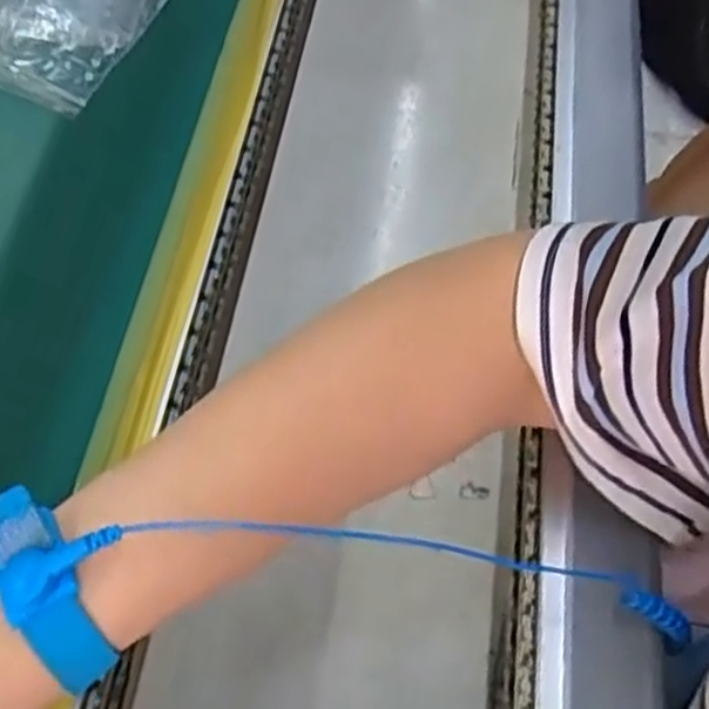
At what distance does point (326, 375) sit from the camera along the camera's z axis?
0.32 metres

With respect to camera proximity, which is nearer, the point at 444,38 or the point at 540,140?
the point at 540,140

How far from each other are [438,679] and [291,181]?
30.6 centimetres

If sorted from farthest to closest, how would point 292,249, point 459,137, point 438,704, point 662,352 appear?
point 459,137 → point 292,249 → point 438,704 → point 662,352

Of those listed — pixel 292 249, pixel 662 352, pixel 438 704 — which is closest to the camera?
pixel 662 352

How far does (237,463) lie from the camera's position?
29.9 centimetres

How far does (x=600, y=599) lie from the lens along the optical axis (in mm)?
352

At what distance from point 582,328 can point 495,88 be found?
1.254ft

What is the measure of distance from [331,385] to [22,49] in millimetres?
292

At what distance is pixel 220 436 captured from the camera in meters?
0.31

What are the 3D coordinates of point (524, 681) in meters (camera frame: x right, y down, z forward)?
(0.065, 0.124, 0.357)

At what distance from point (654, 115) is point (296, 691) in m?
0.58

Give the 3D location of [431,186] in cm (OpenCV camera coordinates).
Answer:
(5.2, -11.4, 59.5)

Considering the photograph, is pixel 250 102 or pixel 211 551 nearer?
pixel 211 551

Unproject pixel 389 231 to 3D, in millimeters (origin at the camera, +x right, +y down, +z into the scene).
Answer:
(22, -79, 569)

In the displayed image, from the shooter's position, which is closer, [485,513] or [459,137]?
[485,513]

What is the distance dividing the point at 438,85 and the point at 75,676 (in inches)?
18.61

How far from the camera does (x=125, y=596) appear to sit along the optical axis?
0.29m

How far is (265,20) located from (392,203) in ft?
0.47

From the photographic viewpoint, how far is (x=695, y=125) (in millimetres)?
794

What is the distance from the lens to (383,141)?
1.974 feet

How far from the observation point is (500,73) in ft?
2.12

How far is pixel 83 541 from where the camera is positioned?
0.924ft
